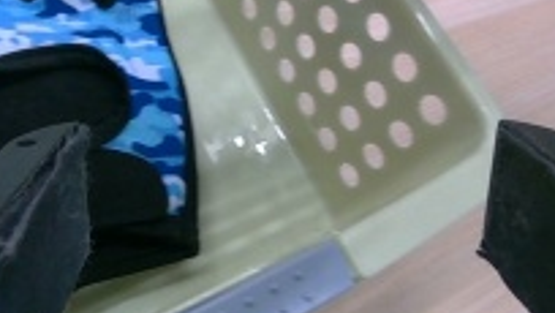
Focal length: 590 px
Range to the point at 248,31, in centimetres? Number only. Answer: 23.1
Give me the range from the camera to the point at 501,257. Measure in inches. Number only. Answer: 3.8
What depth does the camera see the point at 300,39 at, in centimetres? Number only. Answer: 20.8
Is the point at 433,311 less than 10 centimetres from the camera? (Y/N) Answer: N
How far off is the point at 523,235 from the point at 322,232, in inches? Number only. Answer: 5.2
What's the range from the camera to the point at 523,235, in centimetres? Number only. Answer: 9.0
